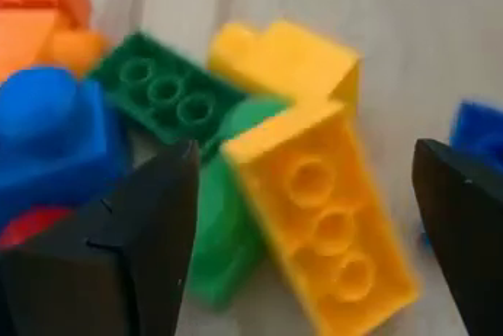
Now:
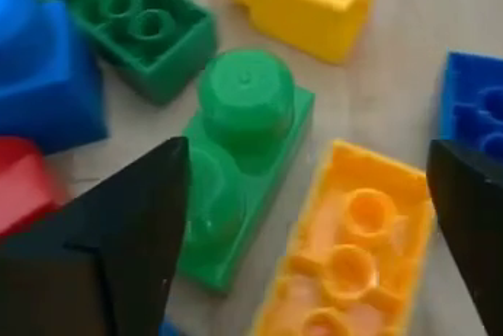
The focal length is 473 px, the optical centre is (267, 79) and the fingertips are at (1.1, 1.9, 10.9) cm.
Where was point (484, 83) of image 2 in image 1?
[490, 131]
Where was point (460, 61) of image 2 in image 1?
[469, 111]
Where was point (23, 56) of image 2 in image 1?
[66, 135]
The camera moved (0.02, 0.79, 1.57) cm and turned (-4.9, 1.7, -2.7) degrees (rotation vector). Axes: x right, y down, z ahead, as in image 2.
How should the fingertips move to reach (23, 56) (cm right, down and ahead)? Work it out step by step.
Same point in image 1: (66, 135)
Lens distortion: small
Without the rotation = (66, 135) rotated by (4.9, -1.7, 2.7) degrees = (49, 85)
Disparity in y = 85 − 56 = 29 px
Pixels from centre = 85 − 79 = 6 px
Depth = (focal length × move down − pixels from centre × move ahead) ÷ disparity = (473 × 0.79 − 6 × 1.57) ÷ 29 = (373.67 − 9.42) ÷ 29 = 364.25 ÷ 29 = 12.6 cm
Right of the camera = (x − centre x) × depth ÷ focal length = (23 − 267) × 12.6 ÷ 473 = -6.5 cm
Down from the camera = (y − centre y) × depth ÷ focal length = (56 − 79) × 12.6 ÷ 473 = -0.6 cm
From the fingertips = (right, down, depth) − fingertips = (-6.5, -0.6, 12.6) − (1.1, 1.9, 10.9) = (-7.6, -2.5, 1.7) cm
Would the fingertips close on that exact spot? no
